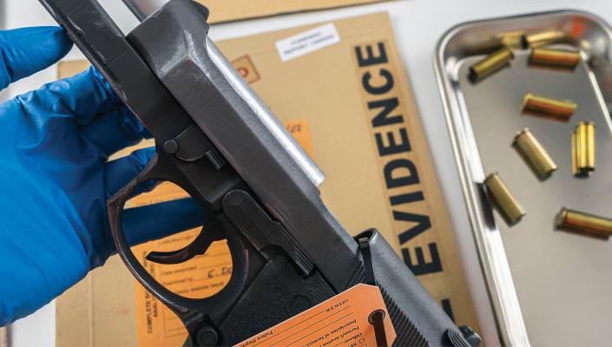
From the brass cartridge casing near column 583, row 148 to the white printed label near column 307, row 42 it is 6.5 inches.
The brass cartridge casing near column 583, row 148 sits 17.7 inches from the camera.
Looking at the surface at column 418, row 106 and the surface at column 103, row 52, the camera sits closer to the surface at column 103, row 52.
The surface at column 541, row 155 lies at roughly 17.7 inches from the camera.
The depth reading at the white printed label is 18.9 inches.
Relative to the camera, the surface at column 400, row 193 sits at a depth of 17.5 inches.
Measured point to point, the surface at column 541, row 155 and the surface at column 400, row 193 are 3.1 inches apart.
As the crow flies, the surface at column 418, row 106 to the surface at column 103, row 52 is 8.2 inches.
